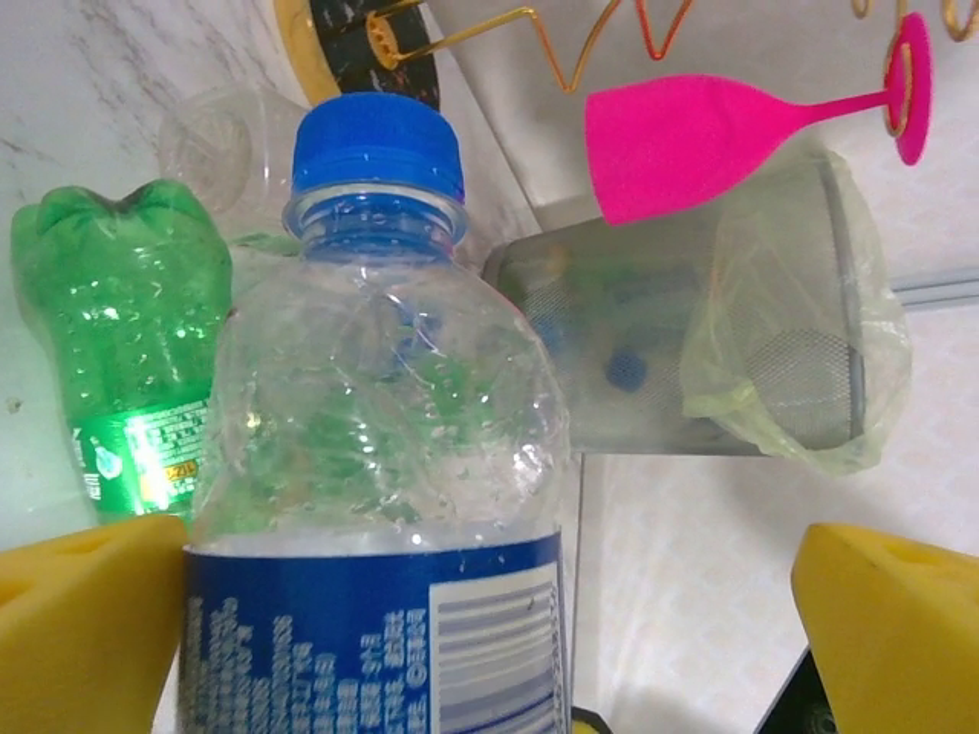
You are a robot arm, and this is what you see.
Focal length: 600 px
Prompt: Someone sees this photo reflected in a mirror. Which half, right or left, should they look at to find the green bottle at x=120, y=282?
A: left
B: right
Response: B

Prompt: With depth measured from the camera, does `depth(the green bottle at x=120, y=282) < depth(the blue-capped bottle at x=375, y=551)` hold?
A: no
B: yes
Response: A

Prompt: If a sideways scanning beam hits the blue-capped bottle at x=375, y=551 after the green bottle at x=120, y=282, is it travelling toward the right or left?
A: left
B: right
Response: B

Prompt: Would `dist(the green bottle at x=120, y=282) < dist(the blue-capped bottle at x=375, y=551)` evaluate to true, with dist measured from the camera?
A: no
B: yes
Response: A

